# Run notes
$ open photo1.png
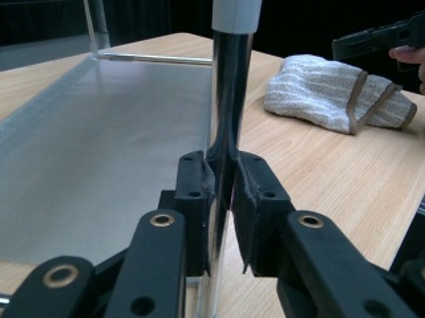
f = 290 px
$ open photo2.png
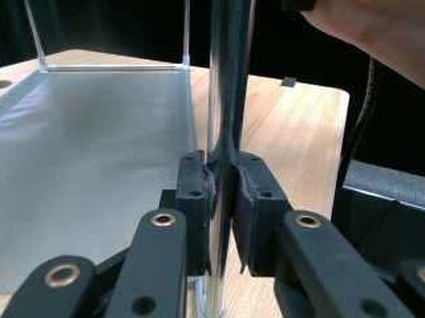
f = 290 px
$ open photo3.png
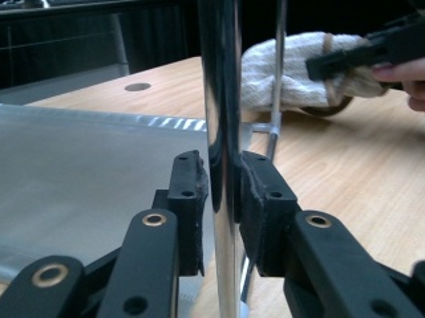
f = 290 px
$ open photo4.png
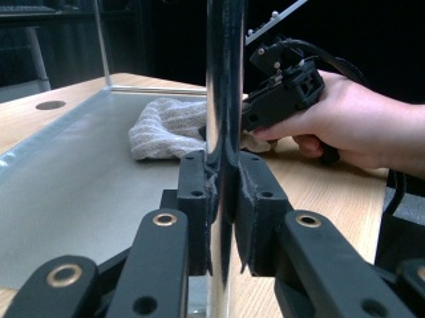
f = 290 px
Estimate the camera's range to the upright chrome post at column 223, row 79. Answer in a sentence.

In camera coordinates, the upright chrome post at column 223, row 79 has a depth of 8.1 centimeters.

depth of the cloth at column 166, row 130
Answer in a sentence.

In camera coordinates, the cloth at column 166, row 130 has a depth of 35.7 centimeters.

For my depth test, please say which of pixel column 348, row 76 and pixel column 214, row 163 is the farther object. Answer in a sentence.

In terms of distance to the camera, between pixel column 348, row 76 and pixel column 214, row 163 the larger belongs to pixel column 348, row 76.

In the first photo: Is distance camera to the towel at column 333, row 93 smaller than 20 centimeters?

No

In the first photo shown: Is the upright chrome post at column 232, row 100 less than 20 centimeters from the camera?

Yes

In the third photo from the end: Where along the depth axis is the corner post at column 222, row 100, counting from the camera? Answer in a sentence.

The estimated depth of the corner post at column 222, row 100 from the camera is 8.3 centimeters.

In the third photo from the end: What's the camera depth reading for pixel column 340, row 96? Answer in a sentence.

Measured from the camera, pixel column 340, row 96 is 45.7 centimeters away.

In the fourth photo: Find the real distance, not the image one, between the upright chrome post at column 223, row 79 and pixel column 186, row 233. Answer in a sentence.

From the upright chrome post at column 223, row 79 to pixel column 186, row 233 it is 4.3 centimeters.

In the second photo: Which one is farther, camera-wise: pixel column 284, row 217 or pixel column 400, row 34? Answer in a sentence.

In terms of distance to the camera, between pixel column 284, row 217 and pixel column 400, row 34 the larger belongs to pixel column 400, row 34.

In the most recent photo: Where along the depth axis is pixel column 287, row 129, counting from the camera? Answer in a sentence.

The camera is separated from pixel column 287, row 129 by 29.6 centimeters.

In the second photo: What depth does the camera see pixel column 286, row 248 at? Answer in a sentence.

The depth at pixel column 286, row 248 is 7.1 centimeters.

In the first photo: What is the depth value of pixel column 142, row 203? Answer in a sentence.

Pixel column 142, row 203 appears at a camera distance of 24.9 centimeters.

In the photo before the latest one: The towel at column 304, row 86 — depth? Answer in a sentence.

The distance from the camera to the towel at column 304, row 86 is 33.8 centimeters.

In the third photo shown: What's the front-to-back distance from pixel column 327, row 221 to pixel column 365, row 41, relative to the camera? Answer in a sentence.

Subtracting the depth of pixel column 327, row 221 from that of pixel column 365, row 41 gives 22.8 centimeters.

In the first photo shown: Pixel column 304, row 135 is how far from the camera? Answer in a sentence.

Seen from the camera, pixel column 304, row 135 lies at a depth of 35.9 centimeters.

